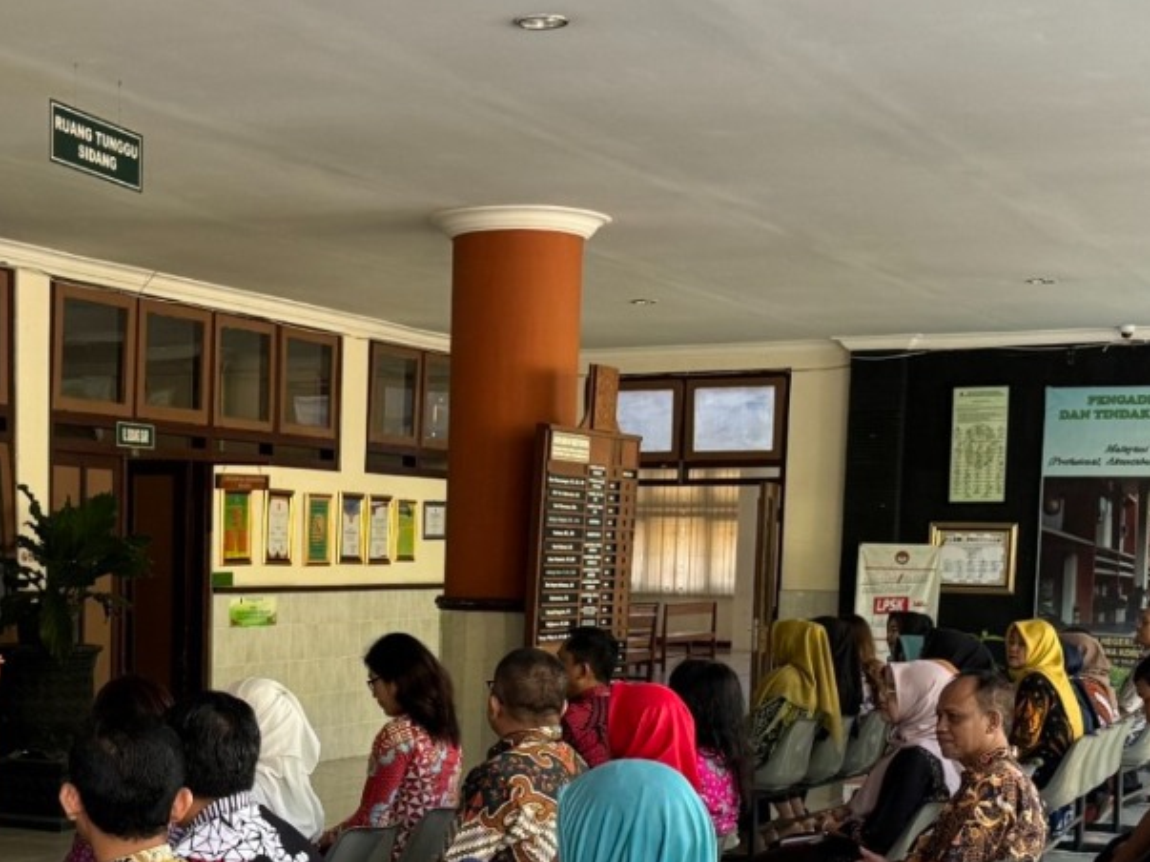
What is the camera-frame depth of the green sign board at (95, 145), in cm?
635.2
